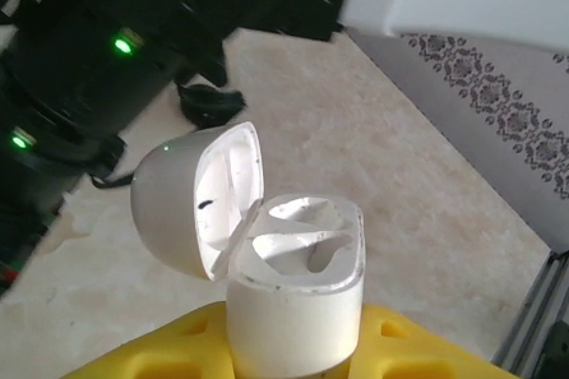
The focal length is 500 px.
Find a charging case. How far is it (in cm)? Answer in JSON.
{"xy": [295, 290], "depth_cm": 6.7}
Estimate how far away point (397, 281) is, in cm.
47.3
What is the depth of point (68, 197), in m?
0.34
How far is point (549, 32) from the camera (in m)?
0.18
